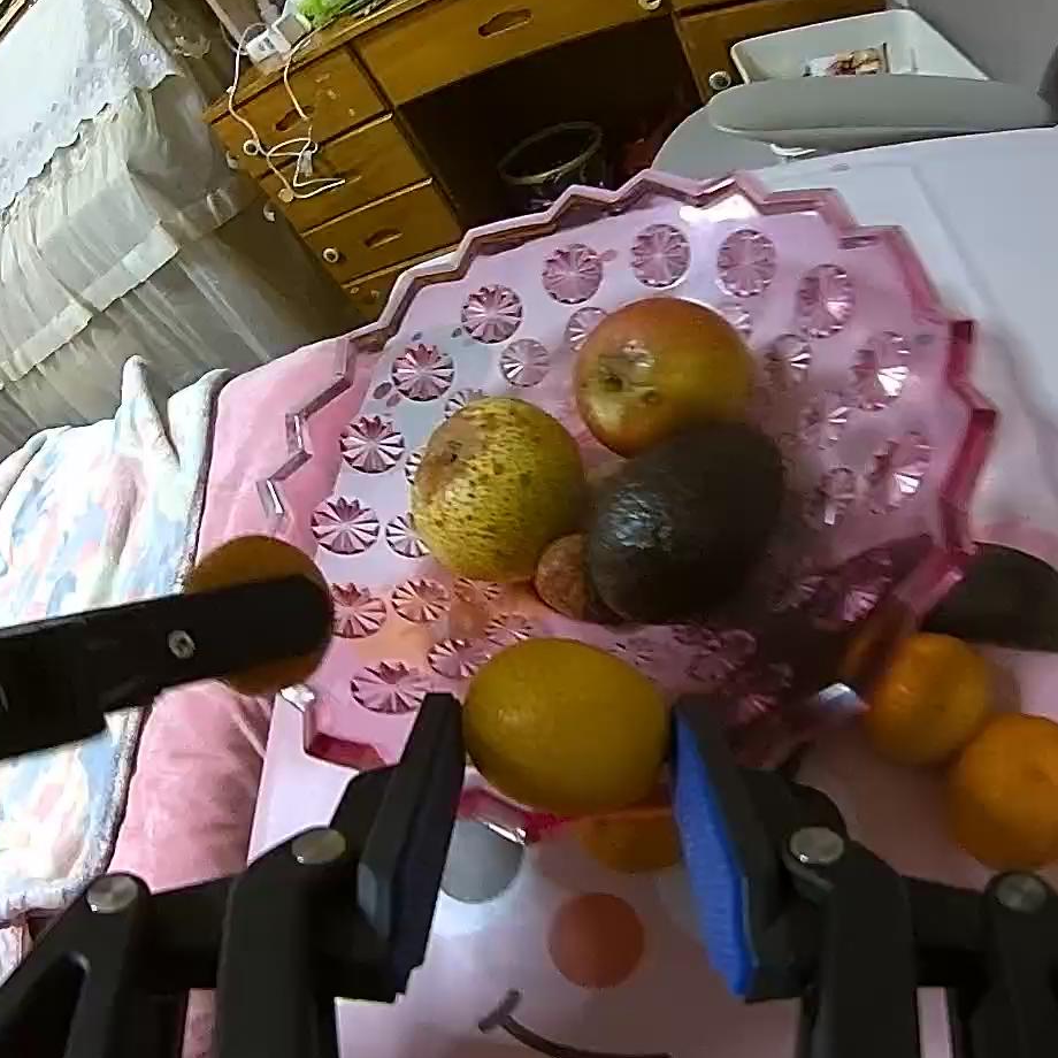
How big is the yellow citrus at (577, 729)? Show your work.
Actual size ≈ 3.4 cm
Edges: (466, 729), (669, 729)
Apparent size = 669 − 466 = 203 px
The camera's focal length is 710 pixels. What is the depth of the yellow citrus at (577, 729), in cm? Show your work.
Depth = focal length × actual size ÷ apparent size = 710 × 3.4 ÷ 203 = 11.9 cm
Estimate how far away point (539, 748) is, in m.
0.11
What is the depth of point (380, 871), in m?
0.08
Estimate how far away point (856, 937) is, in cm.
6.2
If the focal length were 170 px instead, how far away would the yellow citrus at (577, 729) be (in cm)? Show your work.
Depth = focal length × actual size ÷ apparent size = 170 × 3.4 ÷ 203 = 2.8 cm
